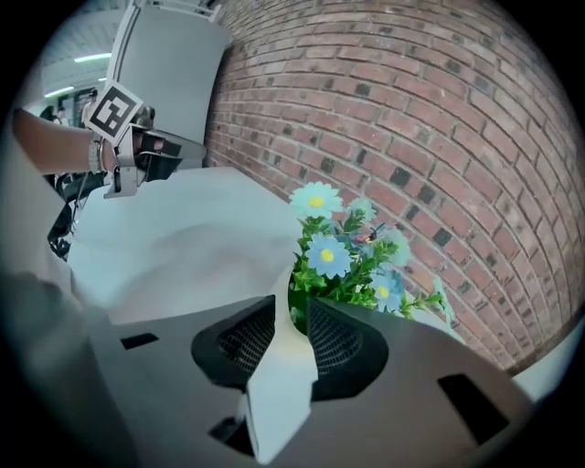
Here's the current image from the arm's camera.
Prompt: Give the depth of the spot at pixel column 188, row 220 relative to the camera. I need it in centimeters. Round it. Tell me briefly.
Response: Looks like 27 cm.

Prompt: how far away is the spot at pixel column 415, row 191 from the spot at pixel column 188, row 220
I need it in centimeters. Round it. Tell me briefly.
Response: It comes to 54 cm.

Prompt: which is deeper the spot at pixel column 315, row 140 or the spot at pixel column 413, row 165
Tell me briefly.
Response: I think the spot at pixel column 315, row 140.

